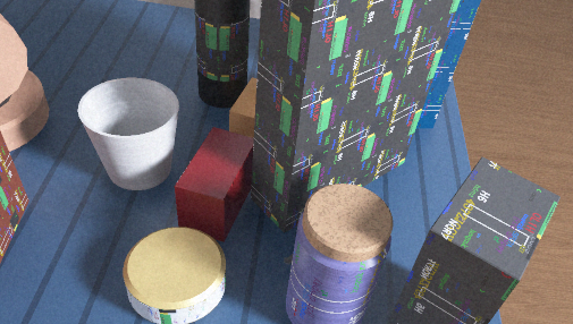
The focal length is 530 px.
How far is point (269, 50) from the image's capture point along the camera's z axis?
0.423 metres

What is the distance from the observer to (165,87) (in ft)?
1.793

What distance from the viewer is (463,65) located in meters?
2.282

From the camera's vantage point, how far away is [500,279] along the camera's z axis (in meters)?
0.321

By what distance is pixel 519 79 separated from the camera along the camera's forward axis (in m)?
2.242

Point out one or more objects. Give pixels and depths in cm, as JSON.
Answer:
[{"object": "block", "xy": [216, 184], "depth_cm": 48.7}, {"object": "can", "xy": [175, 275], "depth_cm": 44.7}, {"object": "box", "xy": [348, 49], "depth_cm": 41.4}]

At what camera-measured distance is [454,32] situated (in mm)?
574

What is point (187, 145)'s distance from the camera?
0.612 meters

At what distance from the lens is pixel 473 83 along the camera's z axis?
2189mm
